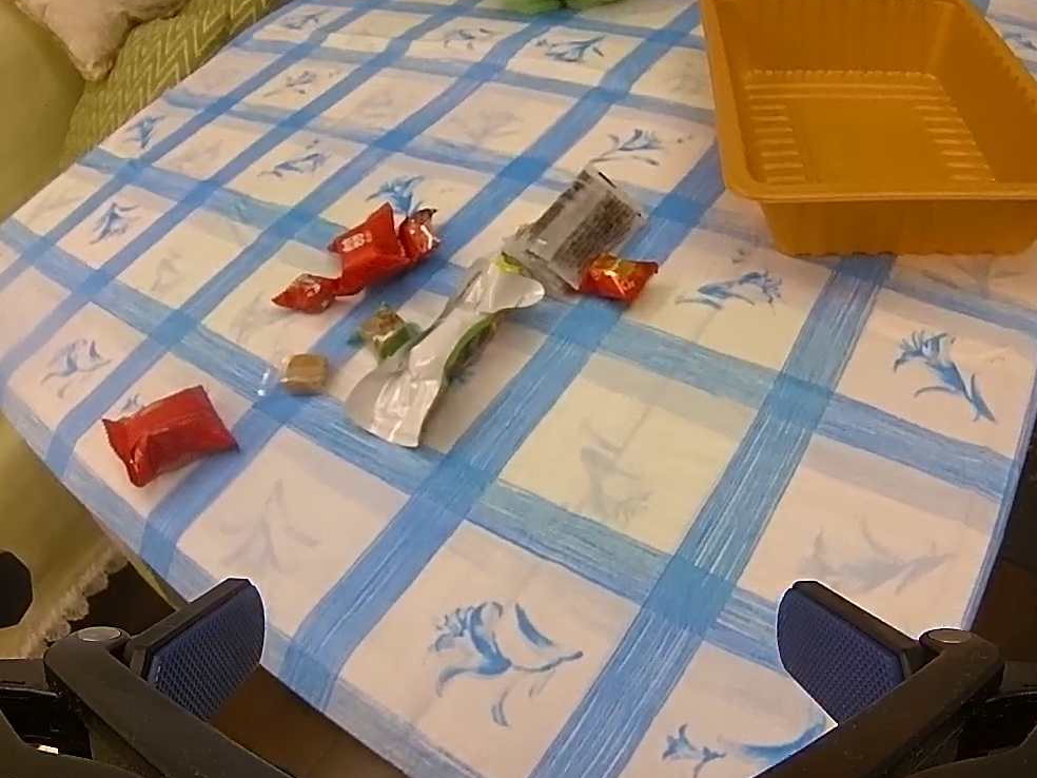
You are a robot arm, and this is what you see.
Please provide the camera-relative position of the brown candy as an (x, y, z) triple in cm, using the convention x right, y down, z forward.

(-11.6, -1.4, 41.0)

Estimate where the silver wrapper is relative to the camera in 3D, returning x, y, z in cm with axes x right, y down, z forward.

(-4.0, -1.8, 38.6)

